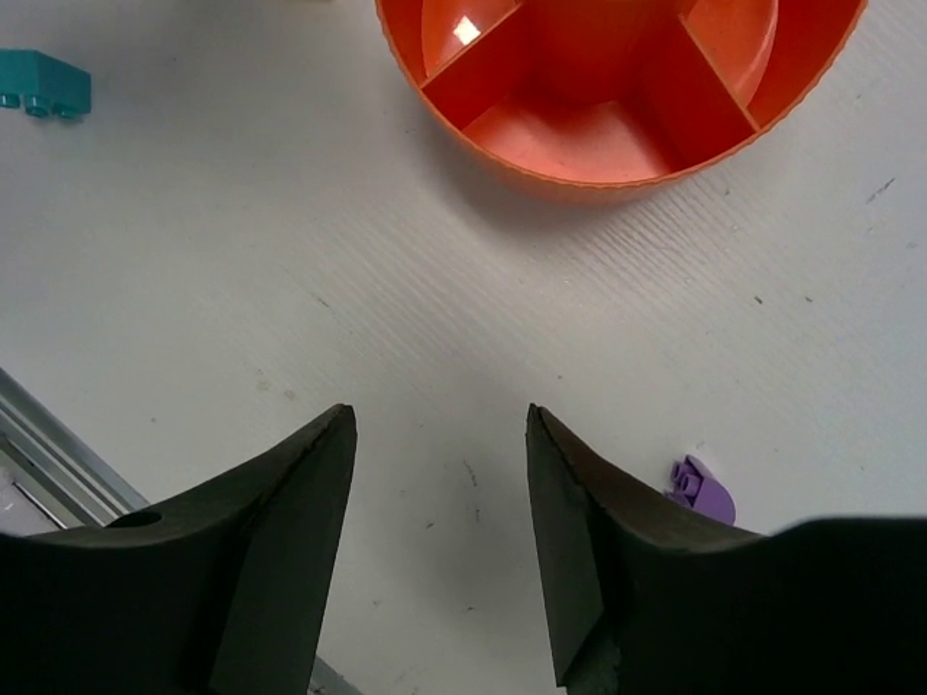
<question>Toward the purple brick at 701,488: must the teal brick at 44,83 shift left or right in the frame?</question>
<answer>right</answer>
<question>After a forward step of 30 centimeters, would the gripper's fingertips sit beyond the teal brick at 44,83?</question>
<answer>yes</answer>
